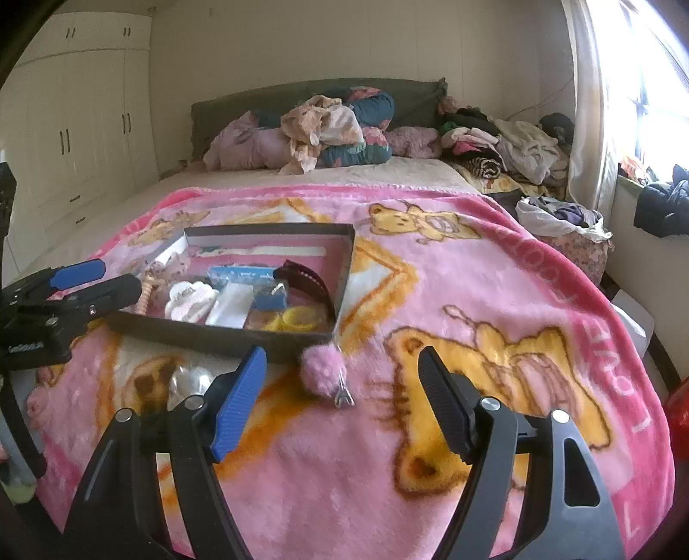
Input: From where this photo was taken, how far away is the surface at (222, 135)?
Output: The z-distance from the camera to the surface at (222, 135) is 148.9 centimeters.
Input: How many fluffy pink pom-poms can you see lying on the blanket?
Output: Just one.
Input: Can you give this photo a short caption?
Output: A cluttered bedroom seen from a gripper camera
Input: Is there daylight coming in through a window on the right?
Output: Yes, bright daylight is coming in through the window on the right.
